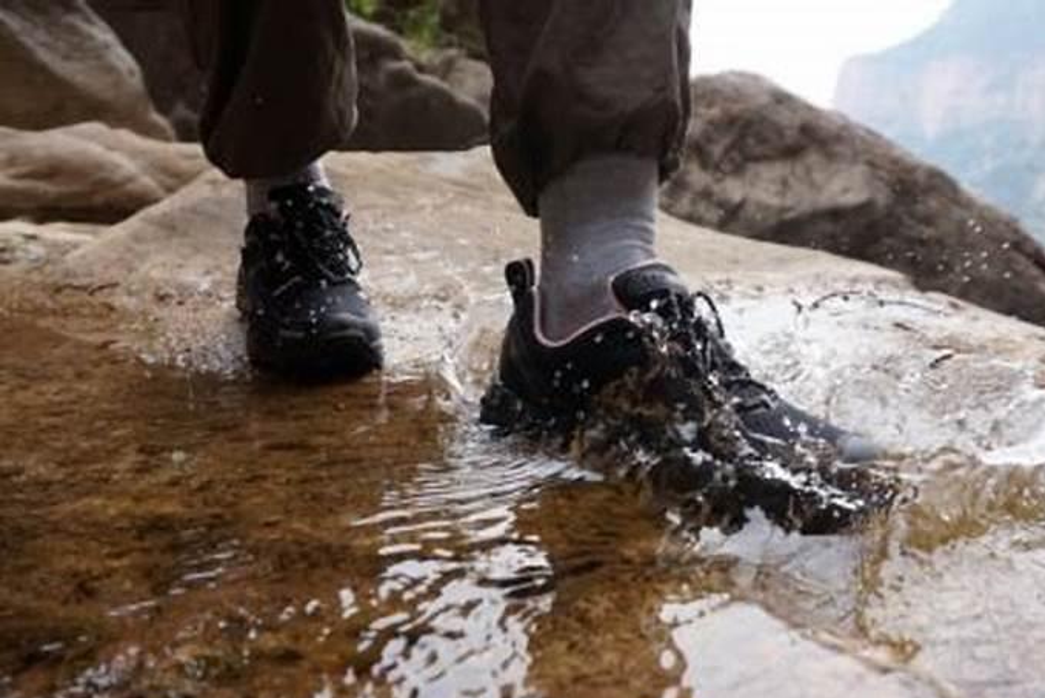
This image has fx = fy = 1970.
<question>Tell me how far into the scene the shoe sole at (314, 353) sits, measured from the camera. (in feet) A rough figure will do.</question>
<answer>5 feet</answer>
<question>Depth of the shoe tongue at (647, 285) from the viewer (feet)? A rough figure will do.</question>
<answer>4 feet</answer>
<question>Depth of the black hiking shoe at (627, 350) from the viewer (feet)? A rough figure will do.</question>
<answer>4 feet</answer>
<question>How far away does the wet hiking shoe at (679, 410) sit from the point where this was shot (feet)? A rough figure will do.</question>
<answer>4 feet</answer>
<question>is pixel (419, 590) further away than 6 feet from cam</question>
<answer>No</answer>
<question>Please tell me whether pixel (787, 507) or the gray sock at (594, 238) is farther from the camera.</question>
<answer>The gray sock at (594, 238)</answer>
<question>what is distance of pixel (636, 265) to the camera
(in feet) A rough figure will do.</question>
<answer>4 feet</answer>
<question>depth from camera for pixel (807, 584)
(in feet) A rough figure will do.</question>
<answer>3 feet</answer>
